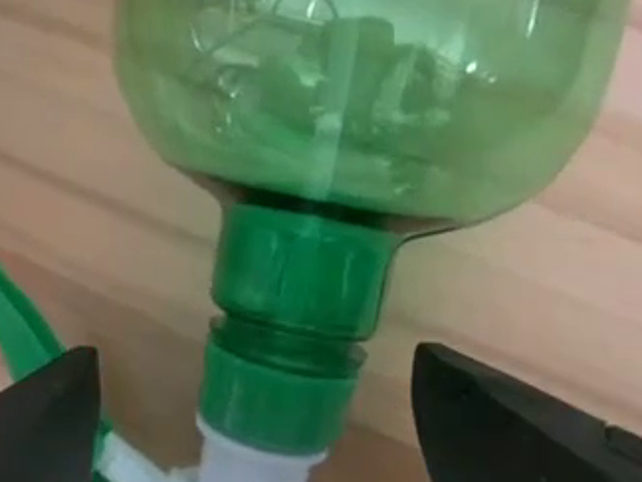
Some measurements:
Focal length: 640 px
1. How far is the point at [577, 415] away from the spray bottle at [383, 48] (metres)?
Around 0.057 m.
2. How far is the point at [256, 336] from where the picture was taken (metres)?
Maybe 0.116 m.
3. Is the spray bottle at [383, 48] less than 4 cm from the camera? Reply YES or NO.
NO
